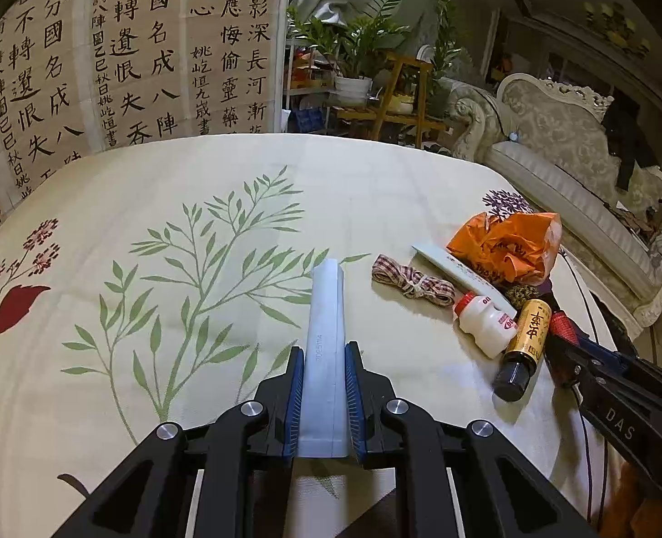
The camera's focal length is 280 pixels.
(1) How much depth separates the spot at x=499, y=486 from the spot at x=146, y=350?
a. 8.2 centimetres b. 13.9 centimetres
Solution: a. 8.2 centimetres
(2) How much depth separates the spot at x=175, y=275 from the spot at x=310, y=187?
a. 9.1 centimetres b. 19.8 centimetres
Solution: a. 9.1 centimetres
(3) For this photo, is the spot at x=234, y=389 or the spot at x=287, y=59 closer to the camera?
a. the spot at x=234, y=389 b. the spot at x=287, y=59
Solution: a. the spot at x=234, y=389
